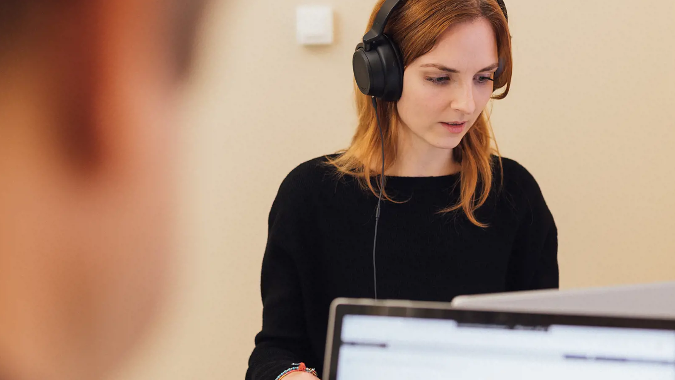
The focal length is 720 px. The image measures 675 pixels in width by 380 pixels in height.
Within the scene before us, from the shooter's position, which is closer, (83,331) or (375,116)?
(375,116)

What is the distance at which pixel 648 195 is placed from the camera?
1553 mm

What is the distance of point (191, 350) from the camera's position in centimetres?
168

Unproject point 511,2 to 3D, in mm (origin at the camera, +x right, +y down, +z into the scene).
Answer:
(373, -399, 1529)

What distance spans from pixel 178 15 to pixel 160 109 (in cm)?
21

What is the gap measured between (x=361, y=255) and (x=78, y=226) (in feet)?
2.50

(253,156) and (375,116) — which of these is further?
(253,156)

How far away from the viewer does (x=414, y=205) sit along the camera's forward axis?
1.22 meters

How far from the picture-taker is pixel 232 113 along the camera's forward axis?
5.26ft

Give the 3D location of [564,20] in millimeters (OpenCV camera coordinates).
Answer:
(487, -362, 1526)

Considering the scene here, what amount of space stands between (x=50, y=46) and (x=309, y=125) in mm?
585

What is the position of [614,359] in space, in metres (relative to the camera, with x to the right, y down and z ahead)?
(0.20, 0.12, 0.51)

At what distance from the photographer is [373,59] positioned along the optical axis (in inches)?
43.9

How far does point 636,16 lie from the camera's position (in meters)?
1.52

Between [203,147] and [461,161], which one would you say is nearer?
[461,161]

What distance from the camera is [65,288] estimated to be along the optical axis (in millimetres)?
1657

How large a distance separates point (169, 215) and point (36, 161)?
0.32 m

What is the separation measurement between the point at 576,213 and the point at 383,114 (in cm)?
58

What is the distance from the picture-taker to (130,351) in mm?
1672

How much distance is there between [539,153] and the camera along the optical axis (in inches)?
61.5

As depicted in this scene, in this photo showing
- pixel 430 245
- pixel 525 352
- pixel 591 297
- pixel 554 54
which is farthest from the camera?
pixel 554 54

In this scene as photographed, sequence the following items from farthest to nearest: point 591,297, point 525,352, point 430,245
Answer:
point 430,245 > point 591,297 > point 525,352

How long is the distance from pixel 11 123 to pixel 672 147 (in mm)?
1453
